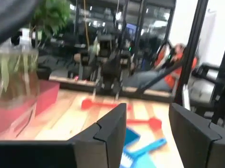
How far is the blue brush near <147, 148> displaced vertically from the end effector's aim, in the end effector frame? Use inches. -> 9 inches down
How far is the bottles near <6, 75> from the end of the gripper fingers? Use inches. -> 17 inches
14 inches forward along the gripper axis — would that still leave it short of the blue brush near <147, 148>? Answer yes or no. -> no
